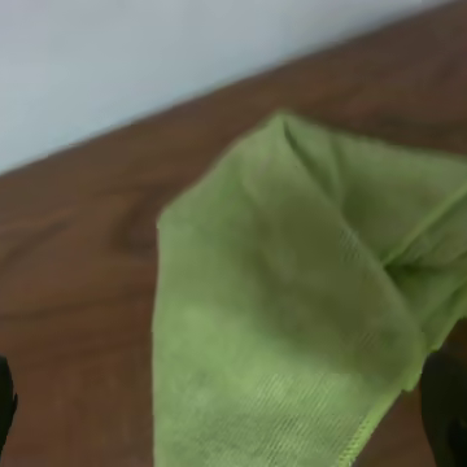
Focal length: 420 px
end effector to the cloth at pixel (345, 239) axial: 8.7 cm
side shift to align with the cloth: Right by 5.6 cm
